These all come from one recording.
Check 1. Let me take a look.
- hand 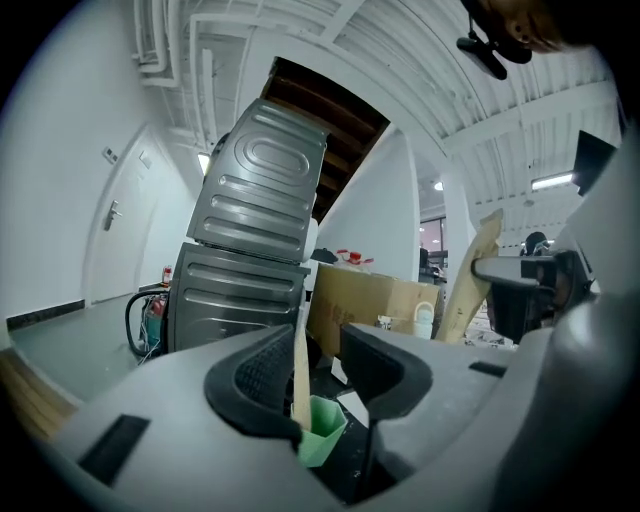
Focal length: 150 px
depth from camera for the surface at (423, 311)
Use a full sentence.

The distance between the camera and the surface at (423, 311) comes out to 0.544 m.

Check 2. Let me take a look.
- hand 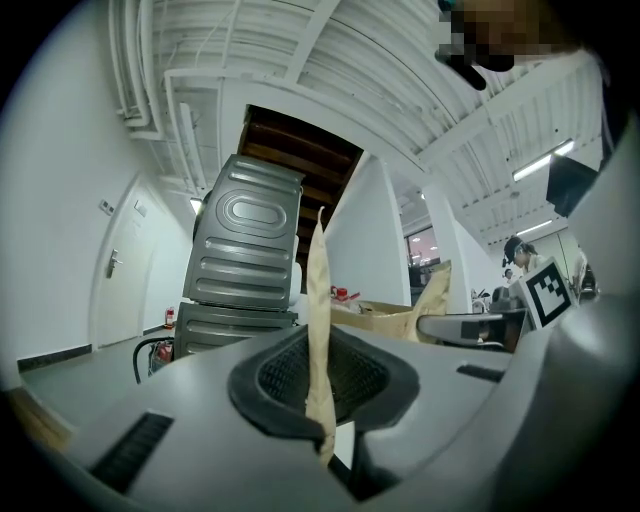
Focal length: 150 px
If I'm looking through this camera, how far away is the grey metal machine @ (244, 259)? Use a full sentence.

The distance between the lens and the grey metal machine @ (244, 259) is 0.637 m.

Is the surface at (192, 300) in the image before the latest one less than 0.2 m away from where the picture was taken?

no

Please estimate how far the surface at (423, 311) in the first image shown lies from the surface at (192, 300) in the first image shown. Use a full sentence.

As the crow flies, the surface at (423, 311) in the first image shown to the surface at (192, 300) in the first image shown is 0.904 m.

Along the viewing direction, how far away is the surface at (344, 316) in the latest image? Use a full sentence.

The camera depth at the surface at (344, 316) in the latest image is 0.665 m.

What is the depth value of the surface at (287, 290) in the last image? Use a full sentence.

The surface at (287, 290) in the last image lies at roughly 0.690 m from the camera.

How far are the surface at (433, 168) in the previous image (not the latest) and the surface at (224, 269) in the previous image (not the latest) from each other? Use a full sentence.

The 3D distance between the surface at (433, 168) in the previous image (not the latest) and the surface at (224, 269) in the previous image (not the latest) comes to 2.406 m.

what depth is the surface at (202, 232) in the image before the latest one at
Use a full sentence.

The surface at (202, 232) in the image before the latest one appears at a camera distance of 0.465 m.

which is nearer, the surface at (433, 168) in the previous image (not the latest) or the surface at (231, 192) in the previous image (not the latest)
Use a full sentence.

Depth-wise, of the surface at (433, 168) in the previous image (not the latest) and the surface at (231, 192) in the previous image (not the latest), the nearer is the surface at (231, 192) in the previous image (not the latest).

